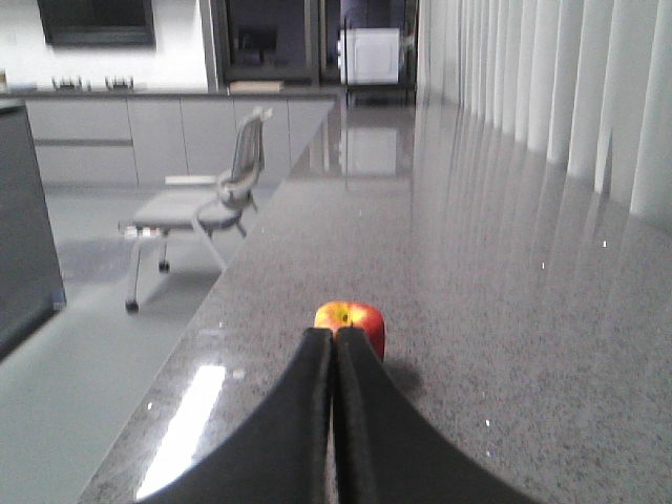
Compare the depth of point 28,375 and point 68,300. Which is farther? Answer: Point 68,300
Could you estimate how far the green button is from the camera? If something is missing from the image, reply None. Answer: None
Give a pixel on the apple, and its distance along the optical axis in inches. If something is missing from the image, reply None. Answer: 349,318, 17.6 in
